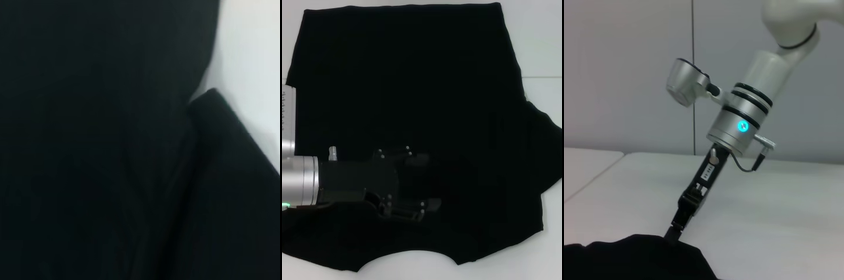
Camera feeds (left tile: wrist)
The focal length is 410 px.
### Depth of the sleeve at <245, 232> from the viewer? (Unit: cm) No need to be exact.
22

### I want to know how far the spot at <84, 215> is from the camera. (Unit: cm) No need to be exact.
27

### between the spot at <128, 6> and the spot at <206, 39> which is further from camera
spot at <128, 6>

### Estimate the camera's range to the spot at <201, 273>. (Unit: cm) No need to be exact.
22

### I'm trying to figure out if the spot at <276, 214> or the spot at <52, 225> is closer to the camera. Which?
spot at <276, 214>

